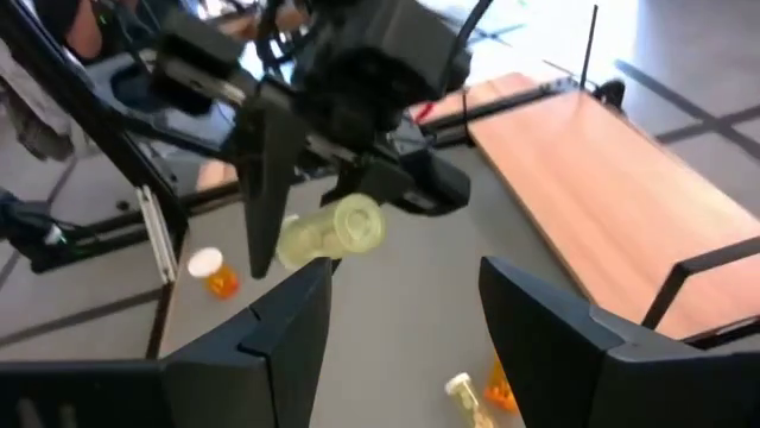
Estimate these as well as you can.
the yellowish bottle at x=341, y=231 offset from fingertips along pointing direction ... 0.049 metres
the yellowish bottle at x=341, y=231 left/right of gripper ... left
